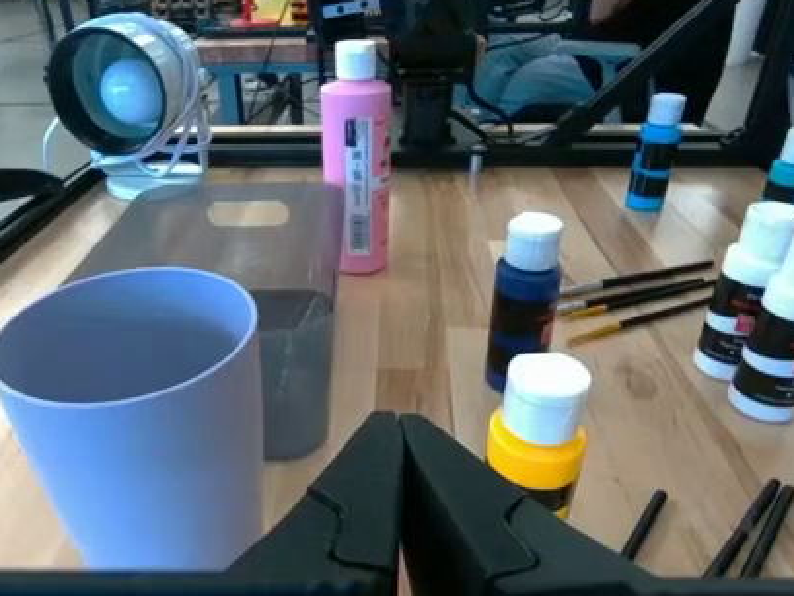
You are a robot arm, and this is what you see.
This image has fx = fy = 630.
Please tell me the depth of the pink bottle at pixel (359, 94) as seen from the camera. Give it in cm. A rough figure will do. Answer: 43
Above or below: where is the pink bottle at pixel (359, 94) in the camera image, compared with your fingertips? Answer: Above
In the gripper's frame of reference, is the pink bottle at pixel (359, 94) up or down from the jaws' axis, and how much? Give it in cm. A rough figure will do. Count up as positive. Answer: 7
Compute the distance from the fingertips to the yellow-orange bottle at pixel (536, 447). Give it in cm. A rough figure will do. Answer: 12
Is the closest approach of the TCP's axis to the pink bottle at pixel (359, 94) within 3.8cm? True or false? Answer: False
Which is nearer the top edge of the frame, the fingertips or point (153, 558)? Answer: The fingertips
